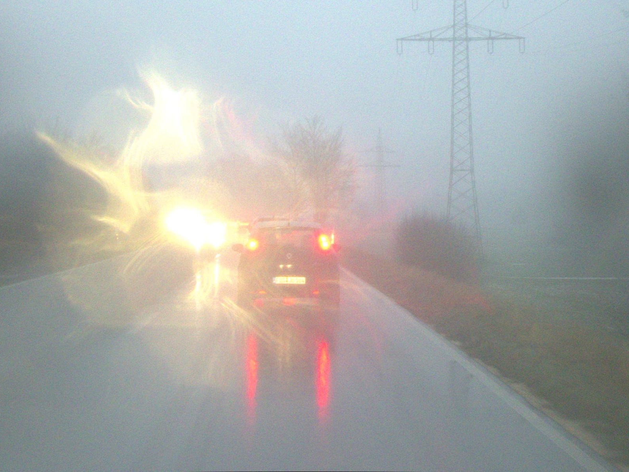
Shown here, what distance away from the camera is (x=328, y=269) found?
20.8 m

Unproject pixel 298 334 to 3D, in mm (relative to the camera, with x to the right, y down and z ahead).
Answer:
(-236, 1510, 20707)

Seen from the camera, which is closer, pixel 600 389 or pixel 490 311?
pixel 600 389

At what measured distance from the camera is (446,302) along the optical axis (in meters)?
21.8

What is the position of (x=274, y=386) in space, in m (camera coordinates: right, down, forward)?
(-0.61, 2.30, 20.71)

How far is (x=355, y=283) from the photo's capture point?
20.8 m

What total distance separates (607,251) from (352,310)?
1125 cm

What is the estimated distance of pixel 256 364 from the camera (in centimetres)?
2071

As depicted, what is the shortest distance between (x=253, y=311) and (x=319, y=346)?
45.5 inches

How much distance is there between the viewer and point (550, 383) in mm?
12132

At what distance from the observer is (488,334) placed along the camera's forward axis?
1653 centimetres

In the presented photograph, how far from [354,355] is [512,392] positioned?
880cm

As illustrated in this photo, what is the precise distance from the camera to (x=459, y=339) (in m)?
16.6

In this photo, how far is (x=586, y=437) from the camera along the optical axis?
966 centimetres

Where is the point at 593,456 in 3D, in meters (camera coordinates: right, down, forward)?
(1.80, 1.42, 8.75)

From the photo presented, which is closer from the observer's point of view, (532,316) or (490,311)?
(532,316)

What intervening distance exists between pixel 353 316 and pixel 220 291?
2.08 meters

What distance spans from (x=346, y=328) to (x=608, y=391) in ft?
32.0

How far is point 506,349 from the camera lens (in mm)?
15224

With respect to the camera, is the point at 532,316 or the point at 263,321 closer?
the point at 532,316

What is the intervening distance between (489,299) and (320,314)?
8.50ft

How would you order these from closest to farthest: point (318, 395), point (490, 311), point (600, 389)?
1. point (600, 389)
2. point (490, 311)
3. point (318, 395)

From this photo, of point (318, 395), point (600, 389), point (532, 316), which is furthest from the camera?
point (318, 395)
